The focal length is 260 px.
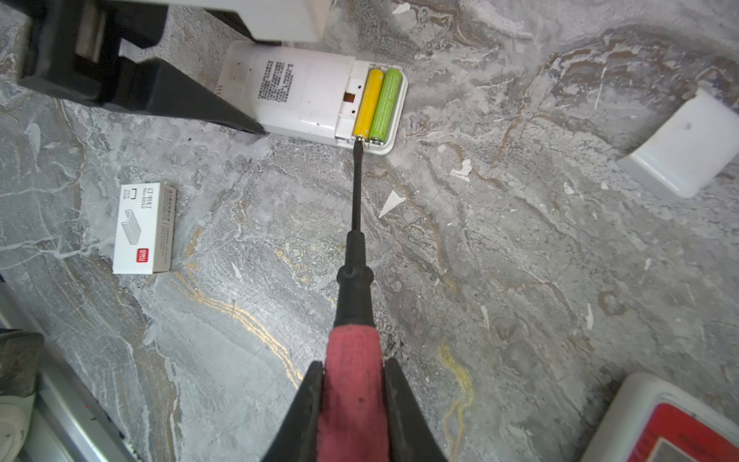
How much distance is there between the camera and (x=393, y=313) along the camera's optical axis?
0.516 feet

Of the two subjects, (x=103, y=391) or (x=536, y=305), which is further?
(x=103, y=391)

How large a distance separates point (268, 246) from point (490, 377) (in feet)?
0.502

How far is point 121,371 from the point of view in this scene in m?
0.177

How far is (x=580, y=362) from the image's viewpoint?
0.141 m

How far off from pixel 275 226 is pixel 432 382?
132mm

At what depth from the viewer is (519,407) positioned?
142mm

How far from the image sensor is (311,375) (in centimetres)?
8.3

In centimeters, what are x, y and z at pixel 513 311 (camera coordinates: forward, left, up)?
(14.9, -9.3, -4.6)

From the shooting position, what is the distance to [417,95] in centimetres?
17.3

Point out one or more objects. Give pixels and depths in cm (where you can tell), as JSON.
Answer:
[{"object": "yellow battery", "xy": [368, 102], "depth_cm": 15.9}, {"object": "loose white battery cover", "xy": [679, 152]}, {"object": "screwdriver", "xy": [355, 191]}]

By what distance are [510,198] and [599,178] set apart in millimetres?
51

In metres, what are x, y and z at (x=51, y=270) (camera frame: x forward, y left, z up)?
(0.195, 0.227, -0.031)

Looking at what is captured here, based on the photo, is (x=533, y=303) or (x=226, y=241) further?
(x=226, y=241)

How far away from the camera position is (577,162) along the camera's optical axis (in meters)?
0.154

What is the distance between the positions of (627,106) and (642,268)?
0.296ft

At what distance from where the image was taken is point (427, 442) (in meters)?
0.060

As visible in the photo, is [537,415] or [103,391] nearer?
[537,415]
